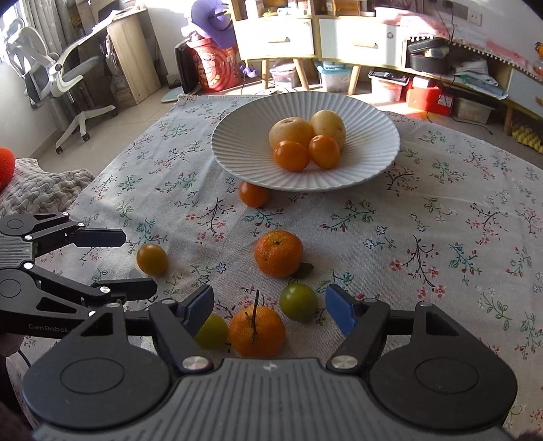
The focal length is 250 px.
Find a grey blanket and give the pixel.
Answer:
(37, 187)

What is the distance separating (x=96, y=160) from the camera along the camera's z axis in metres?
1.11

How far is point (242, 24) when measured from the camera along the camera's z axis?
0.89m

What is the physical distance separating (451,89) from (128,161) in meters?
1.26

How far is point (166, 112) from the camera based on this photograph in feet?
4.13

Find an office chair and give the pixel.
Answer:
(58, 78)

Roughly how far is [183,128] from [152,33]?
1690mm

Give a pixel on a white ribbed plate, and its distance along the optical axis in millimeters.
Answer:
(380, 136), 252 millimeters

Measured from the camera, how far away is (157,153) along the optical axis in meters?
0.34

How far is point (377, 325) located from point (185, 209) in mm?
232

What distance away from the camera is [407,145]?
28.1cm

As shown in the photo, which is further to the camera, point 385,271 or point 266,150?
point 266,150

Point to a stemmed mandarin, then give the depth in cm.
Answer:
[256, 331], 15.0 cm

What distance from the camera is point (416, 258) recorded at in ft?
0.62

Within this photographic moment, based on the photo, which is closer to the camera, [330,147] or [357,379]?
[357,379]

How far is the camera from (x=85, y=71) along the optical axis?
1.09 meters

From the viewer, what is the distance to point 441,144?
28.0 cm

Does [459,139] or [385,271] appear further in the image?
[459,139]

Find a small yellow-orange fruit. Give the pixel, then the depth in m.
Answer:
[152, 259], 0.206 m

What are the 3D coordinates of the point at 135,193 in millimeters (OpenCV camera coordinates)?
(-169, -47, 287)

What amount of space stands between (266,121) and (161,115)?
1242 millimetres

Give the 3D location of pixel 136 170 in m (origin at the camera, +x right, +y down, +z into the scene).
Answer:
(-0.192, -0.088, 0.324)
